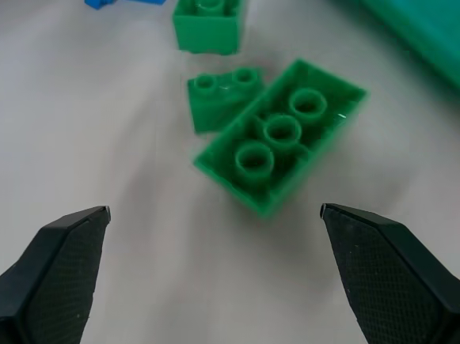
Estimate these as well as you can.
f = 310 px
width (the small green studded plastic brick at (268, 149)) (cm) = 3.2
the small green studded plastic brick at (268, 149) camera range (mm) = 107
